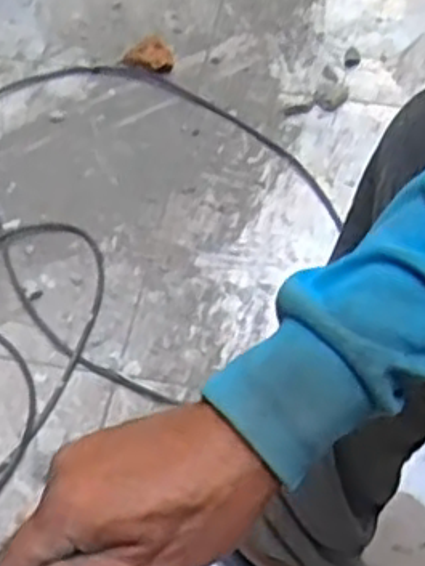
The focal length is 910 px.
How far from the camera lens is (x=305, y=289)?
0.401 meters

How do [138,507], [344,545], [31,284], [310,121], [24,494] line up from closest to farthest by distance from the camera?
[138,507], [344,545], [24,494], [31,284], [310,121]

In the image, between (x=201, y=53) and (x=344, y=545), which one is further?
(x=201, y=53)

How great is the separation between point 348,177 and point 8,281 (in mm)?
389

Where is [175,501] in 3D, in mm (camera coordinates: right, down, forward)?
(-14, 84, 361)

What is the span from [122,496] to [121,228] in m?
0.655

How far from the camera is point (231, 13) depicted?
1.178 m

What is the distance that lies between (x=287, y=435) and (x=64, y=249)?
25.43 inches

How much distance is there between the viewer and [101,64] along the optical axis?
1.132m

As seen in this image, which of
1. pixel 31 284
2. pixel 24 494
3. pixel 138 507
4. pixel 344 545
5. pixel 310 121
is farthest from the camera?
pixel 310 121

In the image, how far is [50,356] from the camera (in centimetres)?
93.4

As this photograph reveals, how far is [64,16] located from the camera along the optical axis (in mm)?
1182

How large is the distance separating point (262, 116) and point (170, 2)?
0.223m

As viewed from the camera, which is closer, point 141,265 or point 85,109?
point 141,265

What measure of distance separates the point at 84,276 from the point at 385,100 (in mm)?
420

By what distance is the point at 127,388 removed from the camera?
0.888m

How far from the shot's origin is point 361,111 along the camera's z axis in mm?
1070

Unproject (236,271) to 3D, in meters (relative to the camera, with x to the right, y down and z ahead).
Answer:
(0.026, -0.012, 0.962)

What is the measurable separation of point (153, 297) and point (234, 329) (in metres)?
0.094

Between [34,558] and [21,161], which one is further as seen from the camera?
[21,161]

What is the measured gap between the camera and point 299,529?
702 mm

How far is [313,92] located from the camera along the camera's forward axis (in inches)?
42.59

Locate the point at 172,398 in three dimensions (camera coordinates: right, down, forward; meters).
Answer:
(-0.038, 0.110, 0.887)
